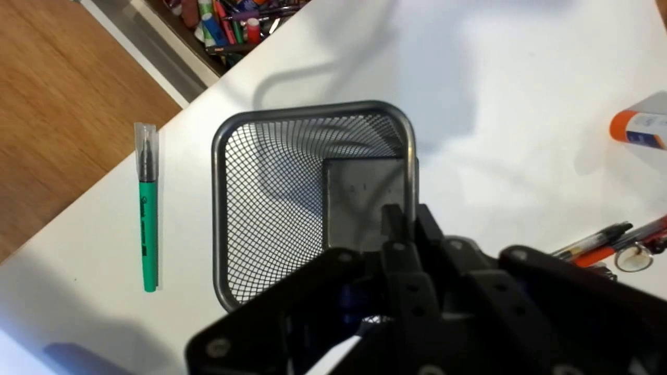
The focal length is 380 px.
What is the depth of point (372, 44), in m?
0.283
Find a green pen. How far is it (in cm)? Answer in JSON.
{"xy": [144, 130], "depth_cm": 26.7}
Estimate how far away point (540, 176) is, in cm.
33.7
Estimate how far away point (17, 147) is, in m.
0.925
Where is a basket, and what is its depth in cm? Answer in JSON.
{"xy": [316, 163], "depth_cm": 25.6}
